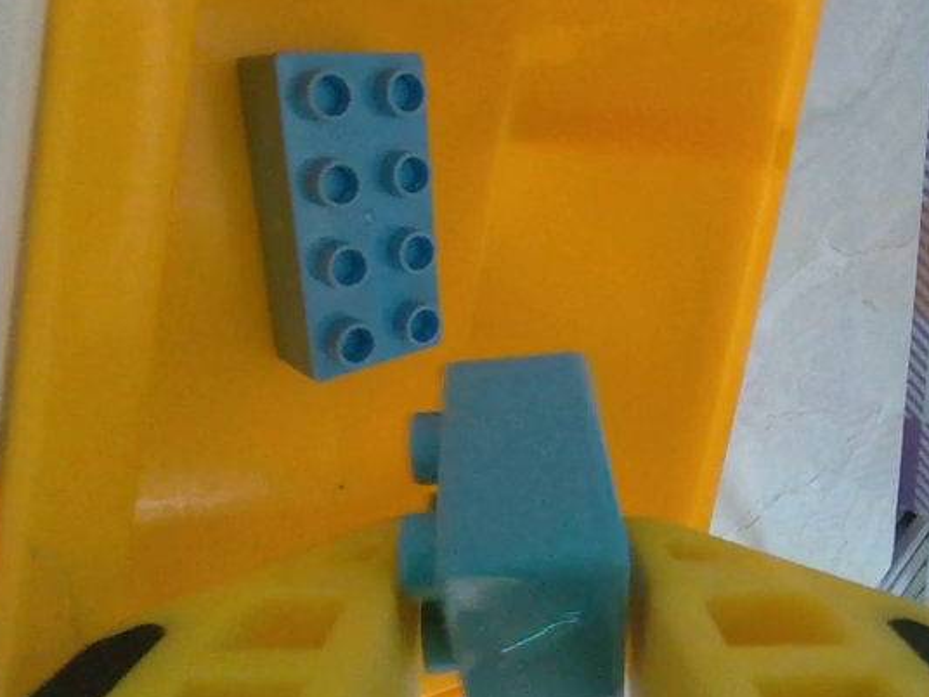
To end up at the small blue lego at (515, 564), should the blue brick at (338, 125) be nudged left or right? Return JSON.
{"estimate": "right"}
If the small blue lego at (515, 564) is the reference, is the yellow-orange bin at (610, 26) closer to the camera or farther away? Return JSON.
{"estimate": "farther"}
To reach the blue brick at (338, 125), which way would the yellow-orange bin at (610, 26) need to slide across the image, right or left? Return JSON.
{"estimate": "left"}
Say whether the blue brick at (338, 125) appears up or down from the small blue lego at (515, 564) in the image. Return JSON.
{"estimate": "up"}
